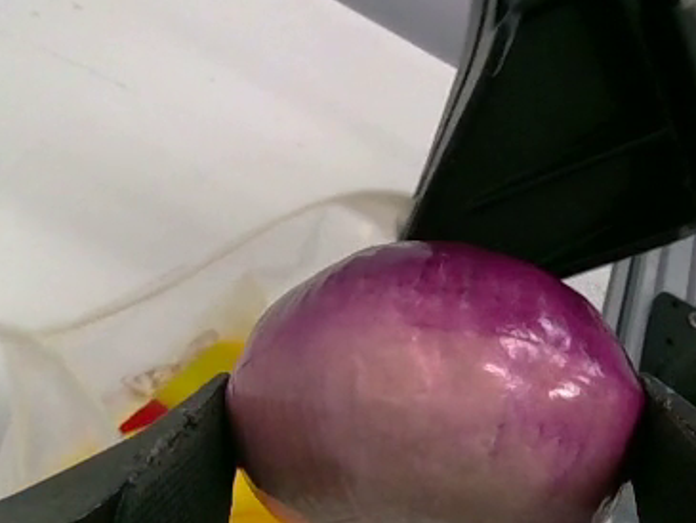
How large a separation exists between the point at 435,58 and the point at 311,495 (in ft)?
1.986

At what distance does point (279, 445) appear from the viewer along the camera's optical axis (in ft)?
0.409

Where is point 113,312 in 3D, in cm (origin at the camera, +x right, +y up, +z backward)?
(-12.1, -2.6, -40.4)

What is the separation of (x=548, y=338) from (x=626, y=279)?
1.596 ft

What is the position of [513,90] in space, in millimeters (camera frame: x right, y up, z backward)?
(35, 36, -154)

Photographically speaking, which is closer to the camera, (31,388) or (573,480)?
(573,480)

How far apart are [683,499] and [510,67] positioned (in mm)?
90

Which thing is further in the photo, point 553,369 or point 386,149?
point 386,149

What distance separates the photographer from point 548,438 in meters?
0.113

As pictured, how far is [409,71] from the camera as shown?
651 millimetres

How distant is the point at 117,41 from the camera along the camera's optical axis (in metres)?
0.562

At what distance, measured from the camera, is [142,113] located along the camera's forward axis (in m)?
0.524

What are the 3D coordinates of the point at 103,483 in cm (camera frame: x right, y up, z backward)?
(-3.1, -2.8, -9.7)

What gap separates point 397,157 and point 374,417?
1.551 ft

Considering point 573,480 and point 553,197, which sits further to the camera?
point 553,197

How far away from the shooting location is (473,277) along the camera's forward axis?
0.126 m

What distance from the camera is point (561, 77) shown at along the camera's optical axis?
152 mm

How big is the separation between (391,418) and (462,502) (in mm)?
17

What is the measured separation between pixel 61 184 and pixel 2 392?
5.55 inches

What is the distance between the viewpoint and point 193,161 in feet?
1.678

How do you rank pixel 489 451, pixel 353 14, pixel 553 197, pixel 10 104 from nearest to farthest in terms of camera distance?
pixel 489 451
pixel 553 197
pixel 10 104
pixel 353 14

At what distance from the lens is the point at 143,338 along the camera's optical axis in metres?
0.403

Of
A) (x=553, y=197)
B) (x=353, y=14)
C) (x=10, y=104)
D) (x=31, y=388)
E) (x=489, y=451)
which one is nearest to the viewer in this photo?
(x=489, y=451)
